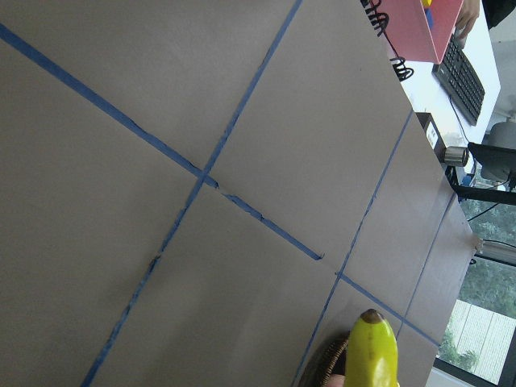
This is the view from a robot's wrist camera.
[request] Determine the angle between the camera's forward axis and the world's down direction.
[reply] roughly 46°
